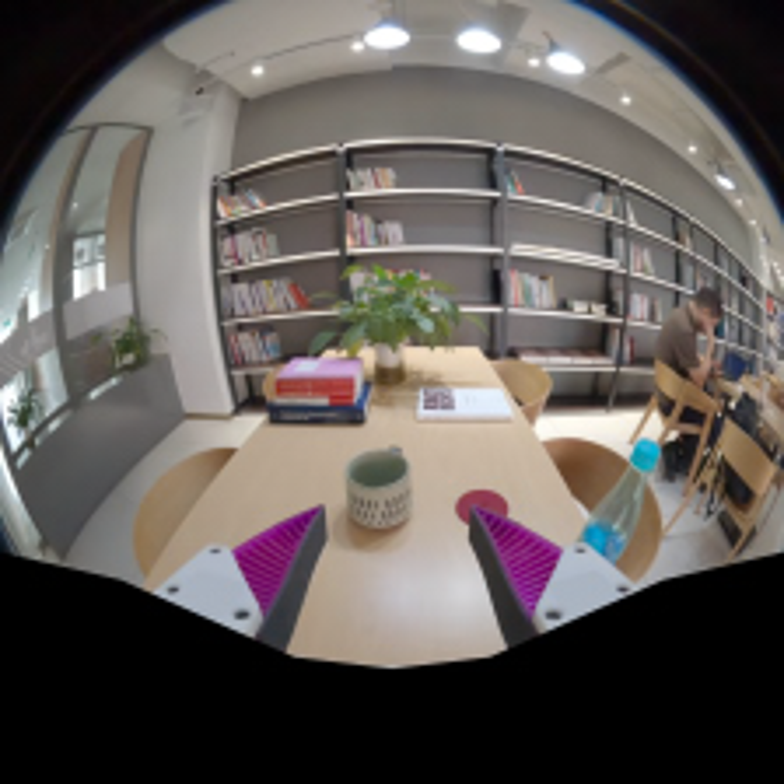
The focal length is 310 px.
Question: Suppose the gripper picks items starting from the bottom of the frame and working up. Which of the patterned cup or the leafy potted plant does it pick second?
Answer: the leafy potted plant

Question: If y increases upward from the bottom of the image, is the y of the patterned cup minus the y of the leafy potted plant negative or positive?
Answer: negative

